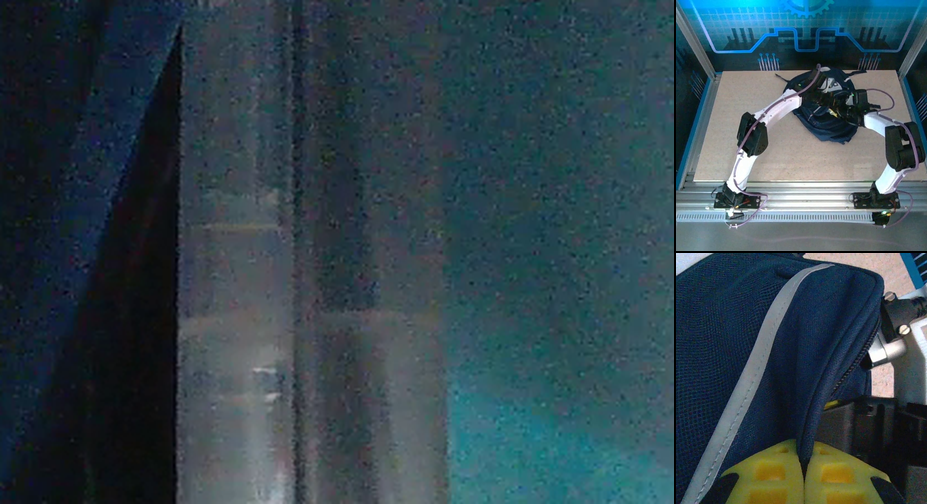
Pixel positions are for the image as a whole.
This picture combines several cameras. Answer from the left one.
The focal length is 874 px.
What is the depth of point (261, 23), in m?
0.06
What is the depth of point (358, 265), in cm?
6.1
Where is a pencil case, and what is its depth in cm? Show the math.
Position in the image: (301, 203)
Edge pixels: (178, 291), (439, 291)
Span in pixels = 439 − 178 = 261 px
Real span ≈ 1.8 cm
Distance = focal length × real span ÷ span in pixels = 874 × 1.8 ÷ 261 = 6.0 cm
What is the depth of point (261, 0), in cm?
6.4
